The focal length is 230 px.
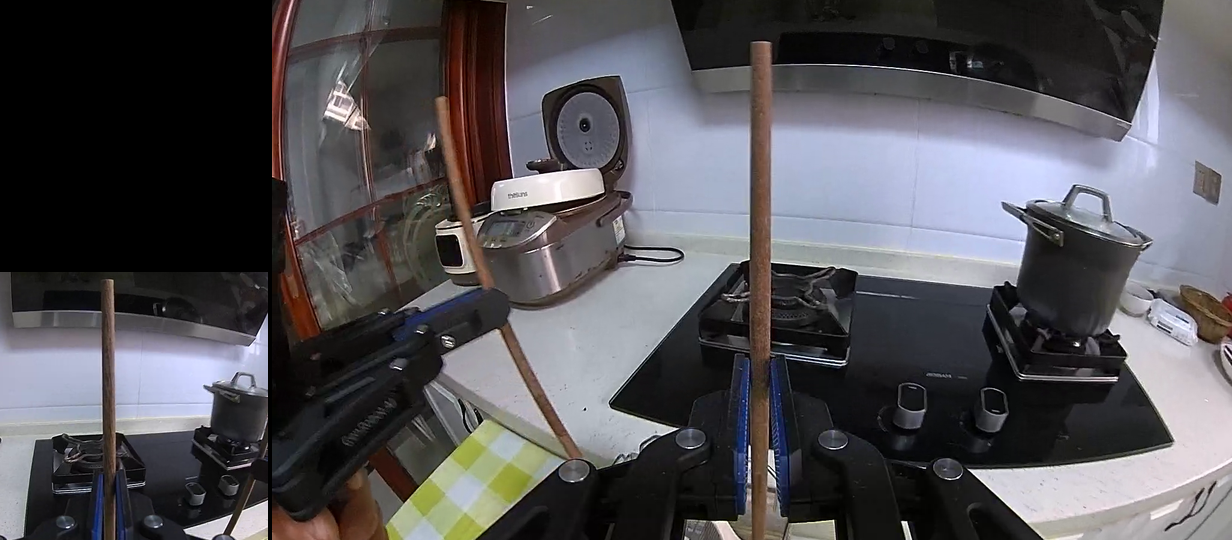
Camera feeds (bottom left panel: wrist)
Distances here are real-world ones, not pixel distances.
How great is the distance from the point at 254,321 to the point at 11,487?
0.975 m

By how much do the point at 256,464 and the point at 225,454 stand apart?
47.8cm

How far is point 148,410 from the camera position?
2.936ft

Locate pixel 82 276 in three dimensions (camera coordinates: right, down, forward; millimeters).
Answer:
(-127, -350, 538)

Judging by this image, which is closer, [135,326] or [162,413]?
[135,326]

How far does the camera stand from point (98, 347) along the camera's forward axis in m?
0.767

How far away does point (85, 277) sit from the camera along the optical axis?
1.781 feet

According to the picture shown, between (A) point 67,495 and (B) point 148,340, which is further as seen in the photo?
(B) point 148,340

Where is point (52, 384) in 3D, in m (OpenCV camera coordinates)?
(-0.276, -0.075, 0.748)

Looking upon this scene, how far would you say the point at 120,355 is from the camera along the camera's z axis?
80.0 cm

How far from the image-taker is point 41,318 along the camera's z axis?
1.976 feet

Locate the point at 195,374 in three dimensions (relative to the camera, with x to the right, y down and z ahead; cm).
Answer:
(25.3, -13.0, 92.2)

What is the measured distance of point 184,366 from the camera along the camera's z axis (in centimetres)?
89.5

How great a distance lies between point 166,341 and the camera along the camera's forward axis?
2.764 feet

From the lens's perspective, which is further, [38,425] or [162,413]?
[162,413]

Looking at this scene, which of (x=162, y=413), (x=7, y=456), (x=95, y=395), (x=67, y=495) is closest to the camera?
(x=67, y=495)

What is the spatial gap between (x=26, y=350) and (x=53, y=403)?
0.208 meters

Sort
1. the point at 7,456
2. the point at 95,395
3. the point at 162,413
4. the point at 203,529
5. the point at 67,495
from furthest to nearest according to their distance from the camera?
the point at 162,413 > the point at 95,395 > the point at 7,456 > the point at 67,495 > the point at 203,529

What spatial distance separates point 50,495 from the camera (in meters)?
0.438

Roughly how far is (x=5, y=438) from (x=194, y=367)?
2.522ft

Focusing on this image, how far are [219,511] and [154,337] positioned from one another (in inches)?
24.55

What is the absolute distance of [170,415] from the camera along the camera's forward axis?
0.933 m

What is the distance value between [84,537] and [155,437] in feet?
2.417
